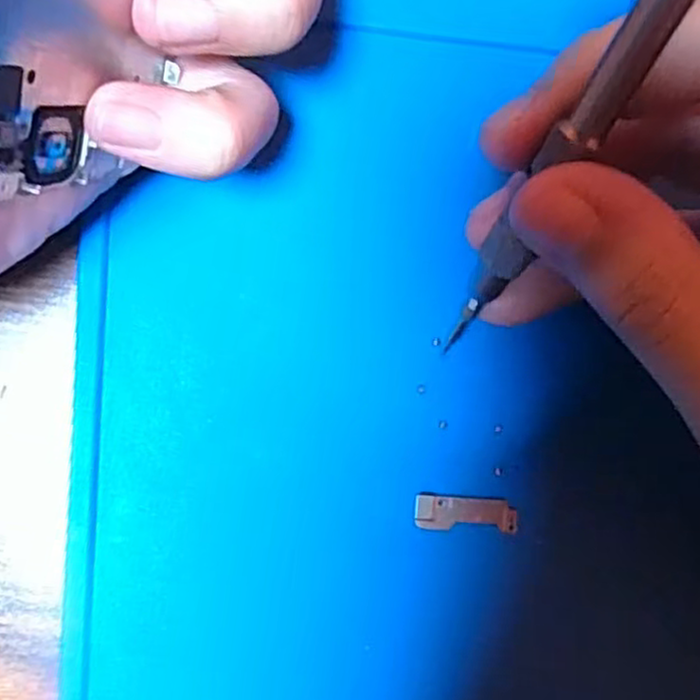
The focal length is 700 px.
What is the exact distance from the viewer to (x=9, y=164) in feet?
0.361

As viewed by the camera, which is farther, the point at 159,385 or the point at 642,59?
the point at 159,385

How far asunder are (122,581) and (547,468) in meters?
0.105

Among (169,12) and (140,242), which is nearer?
(169,12)

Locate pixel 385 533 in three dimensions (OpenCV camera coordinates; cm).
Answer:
(0.9, 4.6, 17.4)

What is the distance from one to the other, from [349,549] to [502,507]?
3.9cm

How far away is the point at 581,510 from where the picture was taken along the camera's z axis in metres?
0.173

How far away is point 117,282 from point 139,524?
0.056 metres

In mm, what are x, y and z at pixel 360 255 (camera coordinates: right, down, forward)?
(3, -23, 172)

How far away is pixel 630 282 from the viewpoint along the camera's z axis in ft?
0.384

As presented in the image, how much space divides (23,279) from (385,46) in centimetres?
10.1

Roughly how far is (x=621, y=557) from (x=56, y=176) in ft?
0.497

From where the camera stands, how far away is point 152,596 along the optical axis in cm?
17.0

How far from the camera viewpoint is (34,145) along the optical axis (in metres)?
0.114

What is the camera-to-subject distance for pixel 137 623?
170mm

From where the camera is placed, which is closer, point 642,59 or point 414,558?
point 642,59

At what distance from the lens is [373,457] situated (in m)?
0.174

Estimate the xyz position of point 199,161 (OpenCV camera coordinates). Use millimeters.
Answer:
(-26, -34, 129)

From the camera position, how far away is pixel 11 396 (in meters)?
0.170

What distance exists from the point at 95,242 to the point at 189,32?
58 mm

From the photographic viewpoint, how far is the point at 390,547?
0.174 meters
